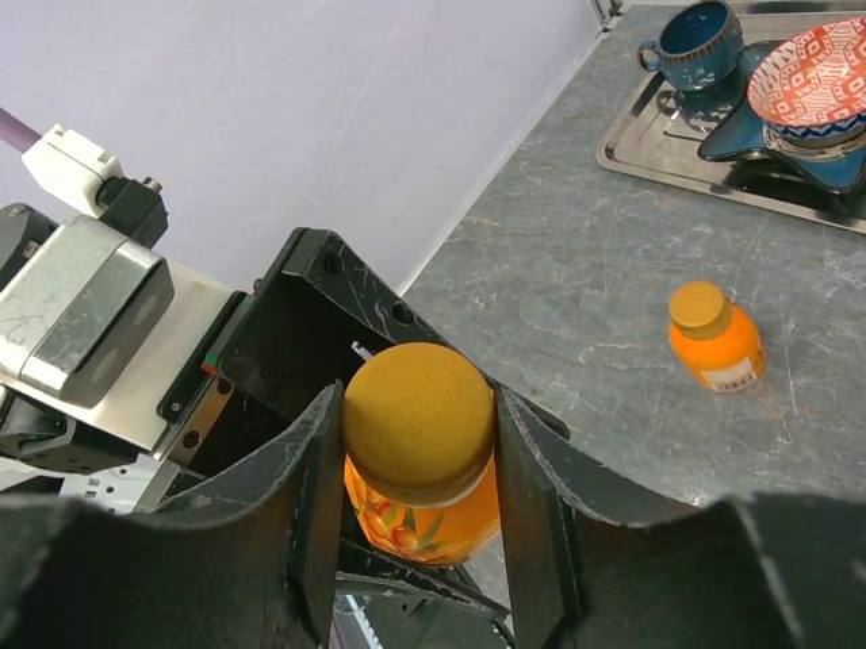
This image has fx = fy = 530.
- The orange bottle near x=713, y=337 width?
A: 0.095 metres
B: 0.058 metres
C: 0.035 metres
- B
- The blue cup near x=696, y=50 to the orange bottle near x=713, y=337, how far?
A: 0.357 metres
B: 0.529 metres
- A
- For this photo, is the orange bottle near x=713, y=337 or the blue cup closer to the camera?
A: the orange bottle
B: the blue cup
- A
